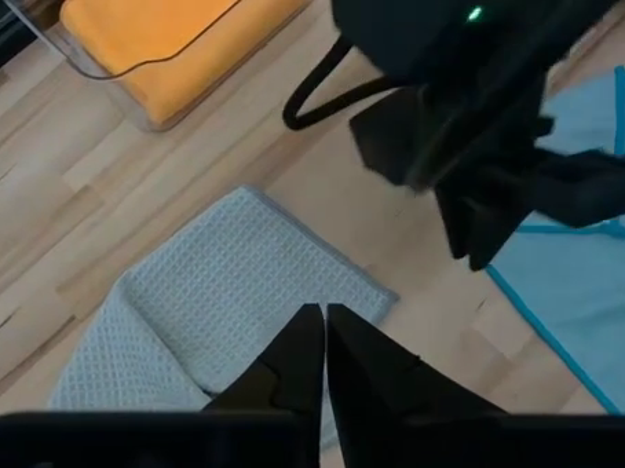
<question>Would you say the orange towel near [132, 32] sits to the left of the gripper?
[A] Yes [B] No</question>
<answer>A</answer>
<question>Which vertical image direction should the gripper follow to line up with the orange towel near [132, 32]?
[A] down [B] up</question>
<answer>B</answer>
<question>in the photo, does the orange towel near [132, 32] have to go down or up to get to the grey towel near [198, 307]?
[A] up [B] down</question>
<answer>B</answer>
